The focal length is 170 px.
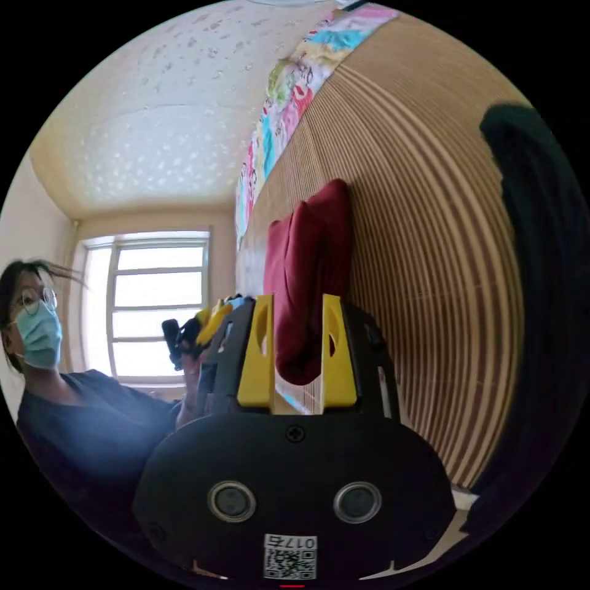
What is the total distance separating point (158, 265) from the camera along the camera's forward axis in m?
1.49

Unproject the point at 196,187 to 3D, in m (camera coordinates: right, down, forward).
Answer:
(-0.871, -1.006, 1.185)

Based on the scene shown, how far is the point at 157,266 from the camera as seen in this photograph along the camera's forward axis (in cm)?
148.6

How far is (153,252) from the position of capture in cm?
147.3

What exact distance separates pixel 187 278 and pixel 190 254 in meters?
0.27

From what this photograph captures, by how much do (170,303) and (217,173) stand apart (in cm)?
131.5

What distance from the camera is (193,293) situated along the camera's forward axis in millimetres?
1605

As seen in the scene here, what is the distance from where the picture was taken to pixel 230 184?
1237 millimetres

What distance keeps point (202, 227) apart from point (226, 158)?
0.78 metres

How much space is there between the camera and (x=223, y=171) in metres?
1.07

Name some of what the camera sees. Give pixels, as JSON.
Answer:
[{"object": "dark cloth", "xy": [541, 258]}]

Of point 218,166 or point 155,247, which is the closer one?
point 218,166

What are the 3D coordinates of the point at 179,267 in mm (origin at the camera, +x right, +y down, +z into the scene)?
(-1215, -355, 1568)

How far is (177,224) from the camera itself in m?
1.42

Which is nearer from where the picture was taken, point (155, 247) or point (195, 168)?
point (195, 168)

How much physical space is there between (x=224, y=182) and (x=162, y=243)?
966 millimetres

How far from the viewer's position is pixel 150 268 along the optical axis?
1445 millimetres

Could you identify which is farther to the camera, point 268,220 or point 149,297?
point 149,297
